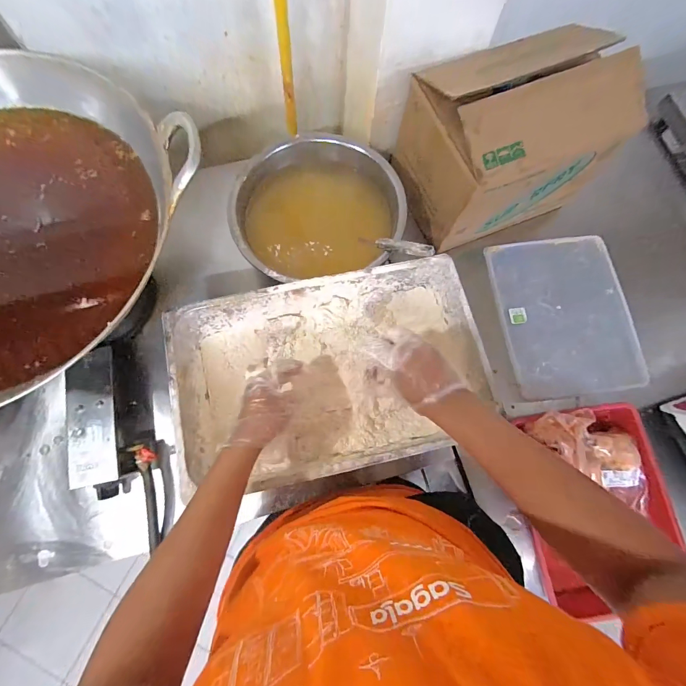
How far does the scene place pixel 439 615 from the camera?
23.5 centimetres

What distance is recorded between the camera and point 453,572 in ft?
0.910

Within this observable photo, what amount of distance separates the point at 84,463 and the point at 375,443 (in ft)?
1.683

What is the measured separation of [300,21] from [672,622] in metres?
0.995

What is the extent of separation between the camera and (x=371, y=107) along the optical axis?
2.361 feet

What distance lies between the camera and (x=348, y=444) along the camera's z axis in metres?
0.595

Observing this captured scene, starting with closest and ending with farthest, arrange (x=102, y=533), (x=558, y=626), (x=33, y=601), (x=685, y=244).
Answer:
(x=558, y=626), (x=102, y=533), (x=685, y=244), (x=33, y=601)

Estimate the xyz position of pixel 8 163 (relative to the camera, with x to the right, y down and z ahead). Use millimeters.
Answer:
(-525, -281, 542)

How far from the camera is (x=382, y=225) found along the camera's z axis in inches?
29.73

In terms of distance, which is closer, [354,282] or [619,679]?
[619,679]

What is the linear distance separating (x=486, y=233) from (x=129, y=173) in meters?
0.692

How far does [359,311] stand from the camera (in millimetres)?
639

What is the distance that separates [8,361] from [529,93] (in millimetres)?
878

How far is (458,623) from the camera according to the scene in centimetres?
22.6

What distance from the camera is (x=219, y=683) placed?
0.234m

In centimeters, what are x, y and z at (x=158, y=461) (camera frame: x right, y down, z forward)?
(-35.9, 23.1, 66.0)

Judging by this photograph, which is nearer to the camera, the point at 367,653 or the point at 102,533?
the point at 367,653

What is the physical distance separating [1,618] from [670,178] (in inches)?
99.73

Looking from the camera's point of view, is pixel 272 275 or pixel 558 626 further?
pixel 272 275

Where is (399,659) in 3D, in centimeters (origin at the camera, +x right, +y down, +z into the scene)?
(3.4, 19.2, 20.4)

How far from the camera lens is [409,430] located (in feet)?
2.054

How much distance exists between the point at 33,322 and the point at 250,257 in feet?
1.120

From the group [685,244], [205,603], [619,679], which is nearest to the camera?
[619,679]
